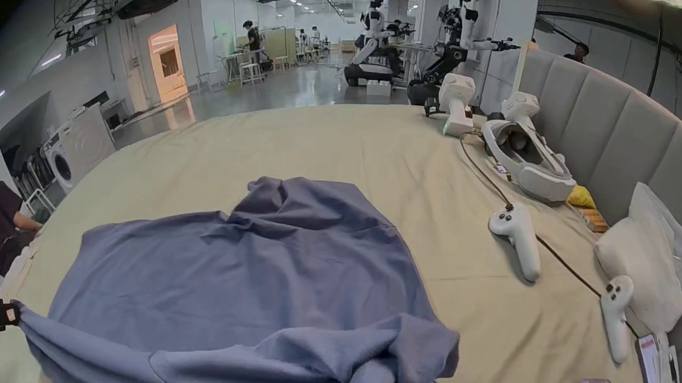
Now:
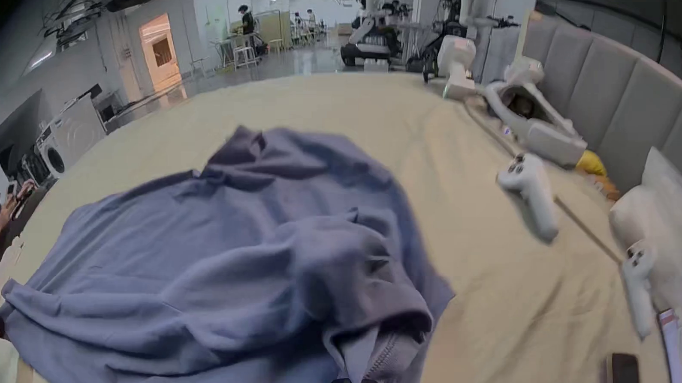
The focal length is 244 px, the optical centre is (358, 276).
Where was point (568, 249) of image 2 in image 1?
[549, 288]
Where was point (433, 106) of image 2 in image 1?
[433, 146]
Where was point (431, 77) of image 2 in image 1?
[432, 111]
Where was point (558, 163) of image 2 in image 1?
[547, 201]
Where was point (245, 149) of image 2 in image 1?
[269, 199]
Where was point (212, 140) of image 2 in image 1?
[226, 174]
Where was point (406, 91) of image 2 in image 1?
[408, 128]
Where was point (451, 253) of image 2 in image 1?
[445, 300]
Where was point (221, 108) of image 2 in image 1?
[233, 140]
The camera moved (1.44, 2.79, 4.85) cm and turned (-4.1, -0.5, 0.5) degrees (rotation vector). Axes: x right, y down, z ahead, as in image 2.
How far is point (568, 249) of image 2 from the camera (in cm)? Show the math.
Same point in image 1: (549, 288)
Lens distortion: too large to triangulate
Estimated depth ~ 22.9 cm
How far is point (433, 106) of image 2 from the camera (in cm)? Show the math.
Same point in image 1: (433, 146)
Lens distortion: too large to triangulate
Estimated depth ~ 44.0 cm
